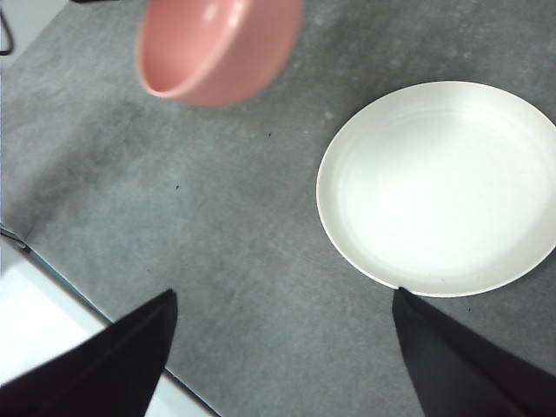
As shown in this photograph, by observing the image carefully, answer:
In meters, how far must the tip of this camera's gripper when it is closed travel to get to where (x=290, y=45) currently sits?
0.192

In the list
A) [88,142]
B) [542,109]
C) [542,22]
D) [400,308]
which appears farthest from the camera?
[88,142]

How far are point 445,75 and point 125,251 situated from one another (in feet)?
1.256

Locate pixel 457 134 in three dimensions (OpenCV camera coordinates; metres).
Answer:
(0.157, -0.067, 0.358)

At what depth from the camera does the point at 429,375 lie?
0.323ft

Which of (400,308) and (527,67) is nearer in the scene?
(400,308)

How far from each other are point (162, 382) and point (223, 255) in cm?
12.6

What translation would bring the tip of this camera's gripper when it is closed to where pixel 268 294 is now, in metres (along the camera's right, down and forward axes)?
(-0.016, 0.050, 0.234)

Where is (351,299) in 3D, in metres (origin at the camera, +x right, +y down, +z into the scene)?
(0.056, 0.078, 0.332)

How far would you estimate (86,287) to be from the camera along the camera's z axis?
42.7 centimetres

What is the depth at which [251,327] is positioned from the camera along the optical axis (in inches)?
13.74

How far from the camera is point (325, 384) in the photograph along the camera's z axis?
31.0cm

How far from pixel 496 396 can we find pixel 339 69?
417 millimetres

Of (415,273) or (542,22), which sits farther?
(542,22)

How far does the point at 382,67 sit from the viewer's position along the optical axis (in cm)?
42.4

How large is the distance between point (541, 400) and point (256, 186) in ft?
1.170

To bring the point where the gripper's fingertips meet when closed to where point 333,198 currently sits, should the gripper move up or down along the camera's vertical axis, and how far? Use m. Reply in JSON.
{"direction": "up", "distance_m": 0.038}

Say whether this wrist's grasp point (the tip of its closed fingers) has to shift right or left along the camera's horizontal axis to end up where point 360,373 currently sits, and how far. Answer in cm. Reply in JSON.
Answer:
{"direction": "right", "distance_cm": 5.7}

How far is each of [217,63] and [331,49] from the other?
0.262 metres

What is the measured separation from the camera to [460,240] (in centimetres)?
31.9

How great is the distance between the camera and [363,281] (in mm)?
335

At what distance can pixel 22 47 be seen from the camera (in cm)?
69.4

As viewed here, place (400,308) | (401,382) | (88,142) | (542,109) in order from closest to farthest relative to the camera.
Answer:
(400,308) → (401,382) → (542,109) → (88,142)

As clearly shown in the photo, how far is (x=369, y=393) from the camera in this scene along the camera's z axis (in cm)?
29.7

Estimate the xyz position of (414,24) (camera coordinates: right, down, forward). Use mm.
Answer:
(143, -202, 434)

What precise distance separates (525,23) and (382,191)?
22.7cm

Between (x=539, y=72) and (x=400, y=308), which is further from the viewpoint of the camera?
(x=539, y=72)
